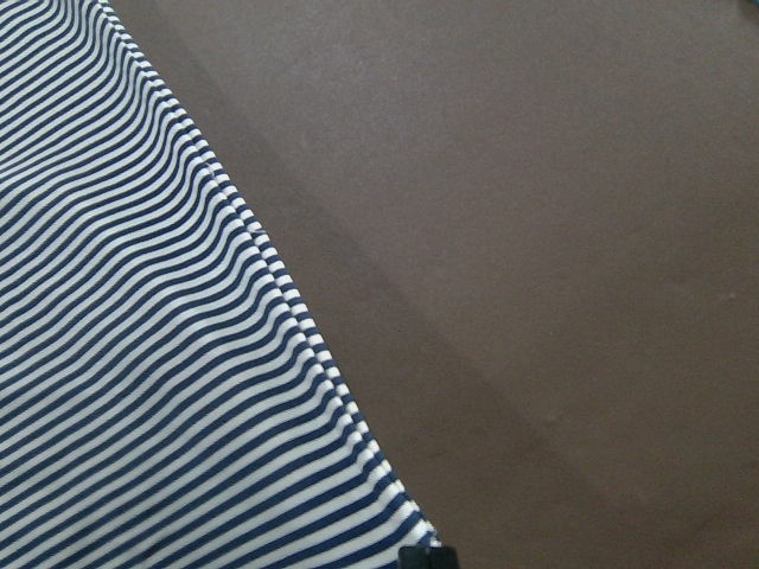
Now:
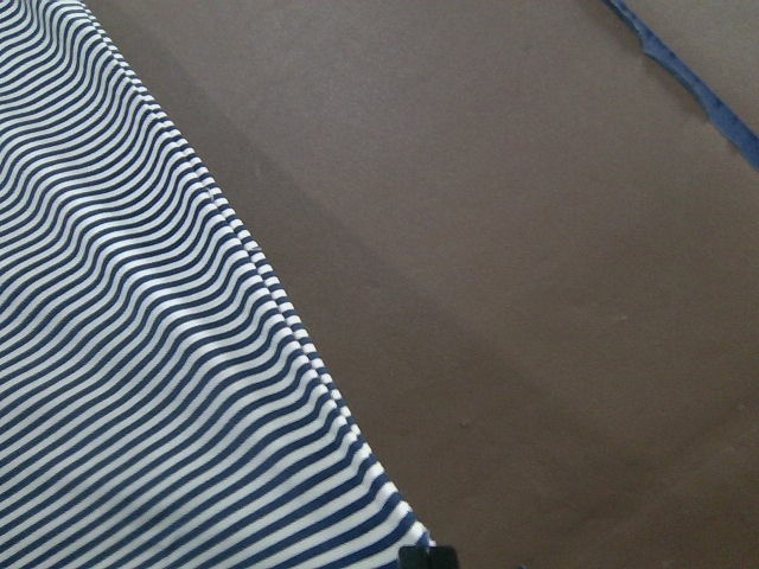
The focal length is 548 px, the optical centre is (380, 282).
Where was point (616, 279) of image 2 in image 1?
[721, 252]
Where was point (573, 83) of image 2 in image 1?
[657, 33]
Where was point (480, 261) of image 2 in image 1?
[559, 236]
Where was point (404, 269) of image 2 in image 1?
[471, 249]
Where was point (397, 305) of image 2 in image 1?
[465, 289]
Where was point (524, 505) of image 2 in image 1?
[625, 517]
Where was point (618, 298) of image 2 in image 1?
[725, 274]
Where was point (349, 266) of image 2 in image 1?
[407, 247]
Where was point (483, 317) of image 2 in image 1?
[565, 300]
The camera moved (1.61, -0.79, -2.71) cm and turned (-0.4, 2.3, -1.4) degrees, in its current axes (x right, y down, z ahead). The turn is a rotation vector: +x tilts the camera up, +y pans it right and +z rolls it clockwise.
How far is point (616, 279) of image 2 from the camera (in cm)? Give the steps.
Match in image 1: (721, 252)
Lens distortion: small
With the camera's turn undone = (721, 252) rotated by (0.4, -2.3, 1.4) degrees = (692, 257)
Disparity in x = 692 - 616 = 76 px
Pixels from centre = 692 - 380 = 312 px
Depth = (focal length × move right - pixels from centre × move ahead) / disparity = (548 × 1.61 - 312 × (-2.71)) / 76 = (882.28 - (-845.52)) / 76 = 1727.8 / 76 = 22.7 cm
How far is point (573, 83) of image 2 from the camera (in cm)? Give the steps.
Match in image 1: (657, 33)
Lens distortion: small
With the camera's turn undone = (657, 33) rotated by (0.4, -2.3, 1.4) degrees = (637, 40)
Disparity in x = 637 - 573 = 64 px
Pixels from centre = 637 - 380 = 257 px
Depth = (focal length × move right - pixels from centre × move ahead) / disparity = (548 × 1.61 - 257 × (-2.71)) / 64 = (882.28 - (-696.47)) / 64 = 1578.75 / 64 = 24.7 cm
